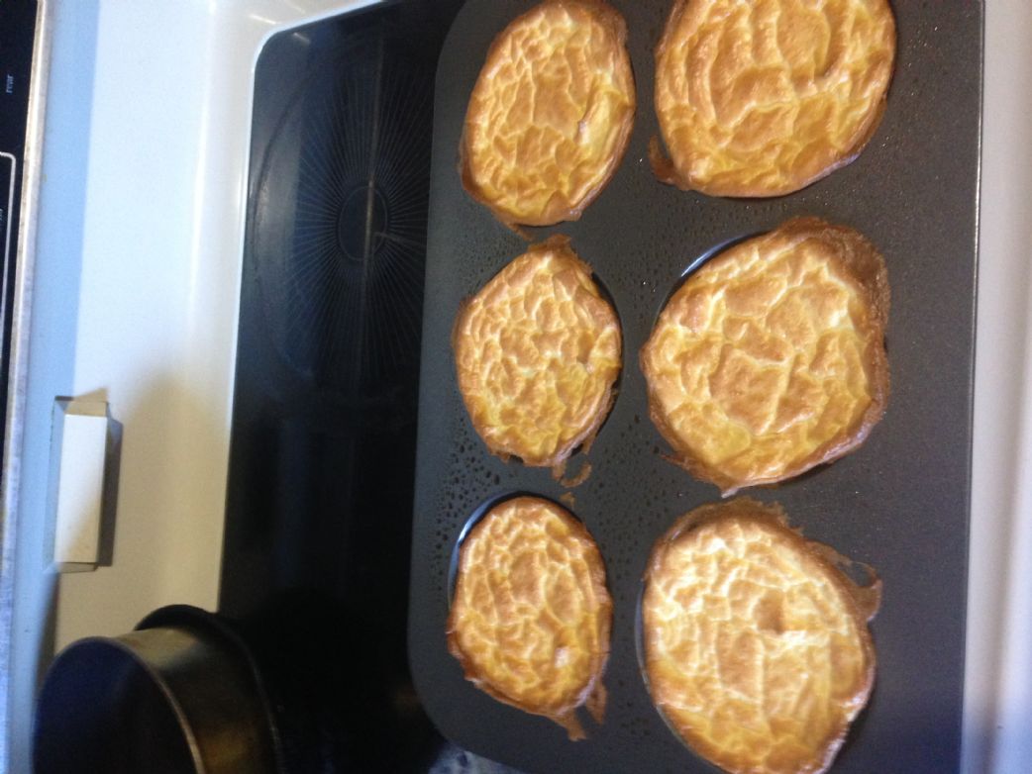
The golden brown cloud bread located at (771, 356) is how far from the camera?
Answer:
391mm
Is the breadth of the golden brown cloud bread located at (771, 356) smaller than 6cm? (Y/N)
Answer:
N
